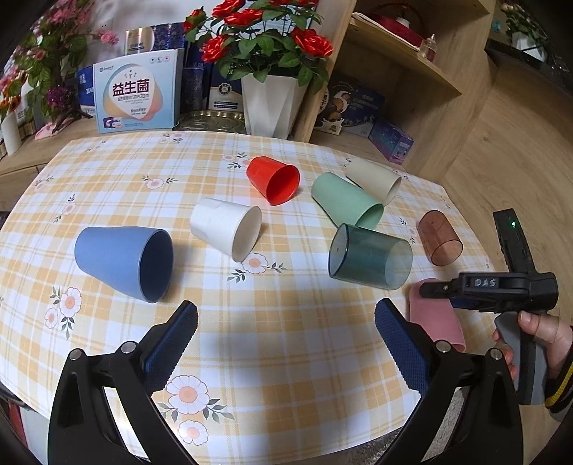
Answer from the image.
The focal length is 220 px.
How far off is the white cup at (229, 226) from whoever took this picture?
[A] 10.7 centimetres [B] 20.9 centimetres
B
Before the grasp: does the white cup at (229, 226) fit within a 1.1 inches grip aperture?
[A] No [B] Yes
A
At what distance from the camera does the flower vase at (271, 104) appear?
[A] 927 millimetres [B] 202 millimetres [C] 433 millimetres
C
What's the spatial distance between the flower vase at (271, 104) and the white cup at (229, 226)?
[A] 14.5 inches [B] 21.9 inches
A
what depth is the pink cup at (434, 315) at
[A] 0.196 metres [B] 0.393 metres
A
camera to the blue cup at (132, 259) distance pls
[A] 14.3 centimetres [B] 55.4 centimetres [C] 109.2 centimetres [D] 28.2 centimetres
A
